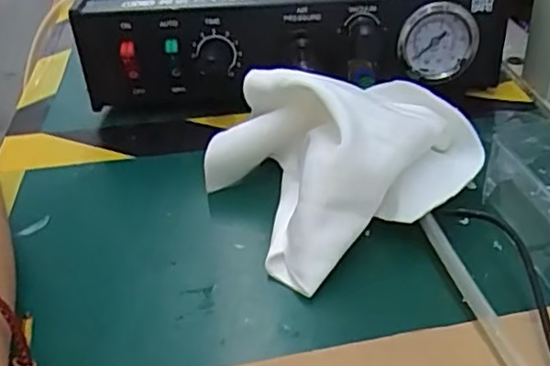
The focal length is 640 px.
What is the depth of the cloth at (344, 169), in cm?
29.3
